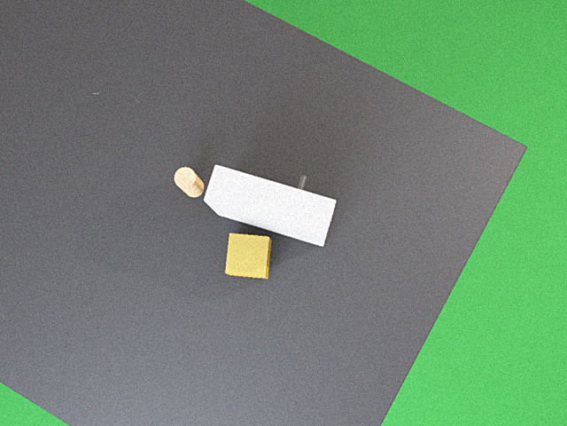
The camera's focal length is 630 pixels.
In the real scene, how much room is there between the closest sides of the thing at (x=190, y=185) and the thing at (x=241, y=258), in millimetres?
86 mm

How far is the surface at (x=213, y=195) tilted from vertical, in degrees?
90 degrees

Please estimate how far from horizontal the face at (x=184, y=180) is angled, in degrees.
0 degrees

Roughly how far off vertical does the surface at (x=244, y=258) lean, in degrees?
90 degrees

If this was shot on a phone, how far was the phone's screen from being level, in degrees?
9 degrees

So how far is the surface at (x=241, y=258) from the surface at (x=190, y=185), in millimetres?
128 mm

